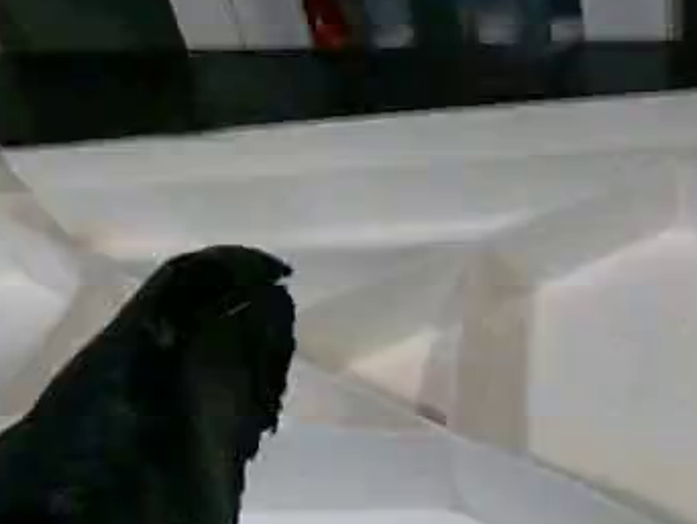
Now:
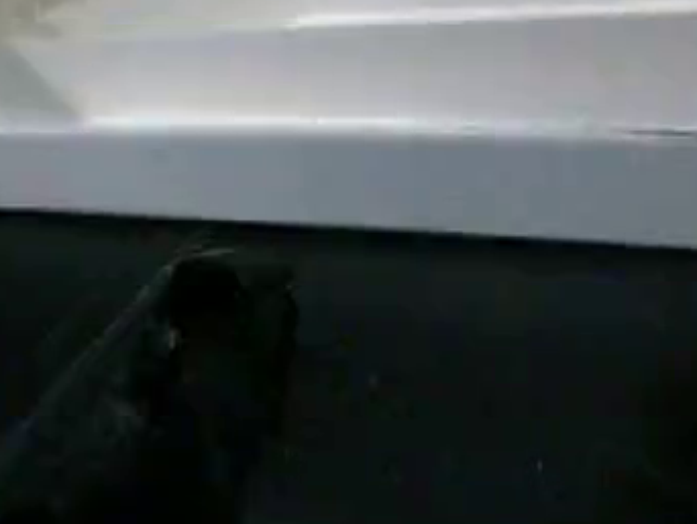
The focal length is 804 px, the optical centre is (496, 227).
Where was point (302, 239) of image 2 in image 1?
out of view
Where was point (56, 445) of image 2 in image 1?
on the gripper
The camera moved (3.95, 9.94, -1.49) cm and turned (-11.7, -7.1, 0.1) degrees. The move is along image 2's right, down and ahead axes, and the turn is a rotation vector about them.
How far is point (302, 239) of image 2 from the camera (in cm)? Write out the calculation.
In image 1: out of view, so can't triangulate
Depth ≈ 20.6 cm
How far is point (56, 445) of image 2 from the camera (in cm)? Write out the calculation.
In image 1: it moves with the camera, so can't triangulate
Depth ≈ 6.5 cm
